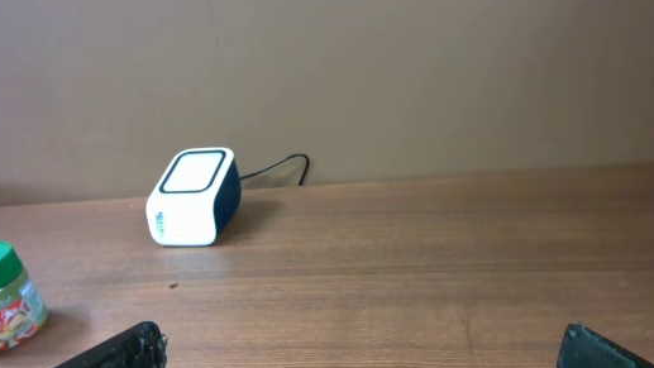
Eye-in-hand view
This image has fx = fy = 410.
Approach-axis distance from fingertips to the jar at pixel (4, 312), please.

Estimated 20.6 centimetres.

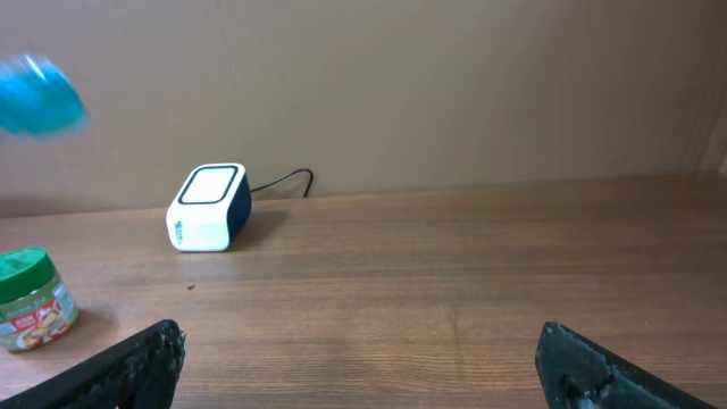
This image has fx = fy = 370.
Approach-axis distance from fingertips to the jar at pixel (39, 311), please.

Estimated 20.6 centimetres.

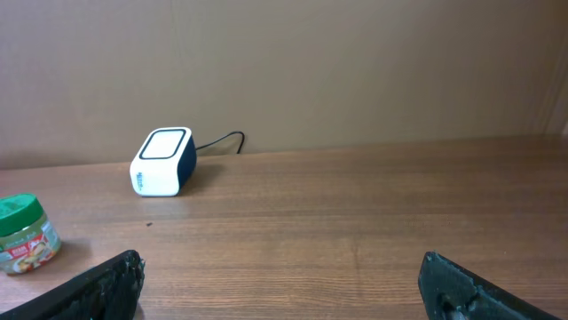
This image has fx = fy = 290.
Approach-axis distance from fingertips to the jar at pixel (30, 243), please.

Estimated 20.7 centimetres.

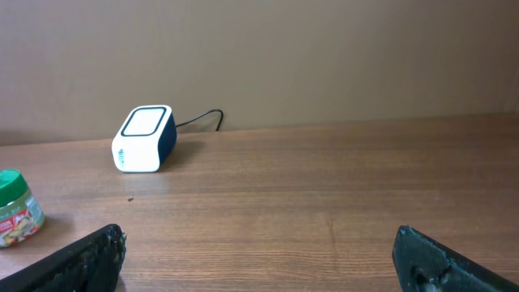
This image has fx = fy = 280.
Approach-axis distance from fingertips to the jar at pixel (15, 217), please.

Estimated 20.7 centimetres.

